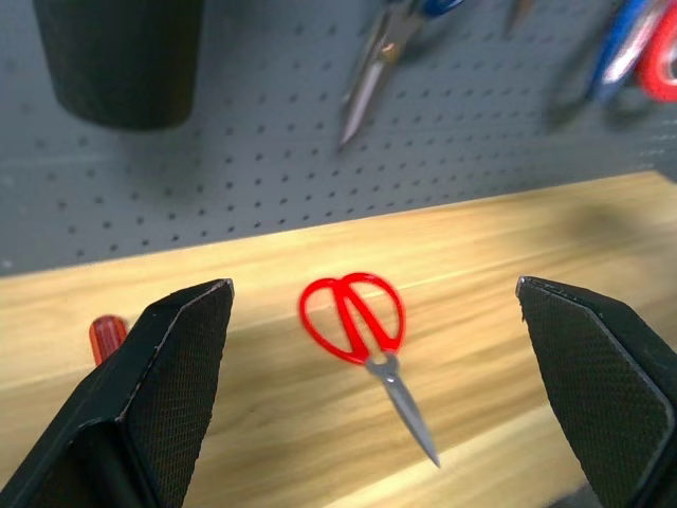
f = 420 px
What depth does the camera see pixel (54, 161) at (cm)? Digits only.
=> 27.6
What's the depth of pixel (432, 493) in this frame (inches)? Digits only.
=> 10.0
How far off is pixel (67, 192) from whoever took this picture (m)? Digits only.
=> 0.295
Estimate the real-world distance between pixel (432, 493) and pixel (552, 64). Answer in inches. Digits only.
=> 15.0
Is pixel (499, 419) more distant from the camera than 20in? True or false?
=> False.
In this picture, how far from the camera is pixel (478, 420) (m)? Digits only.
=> 0.294
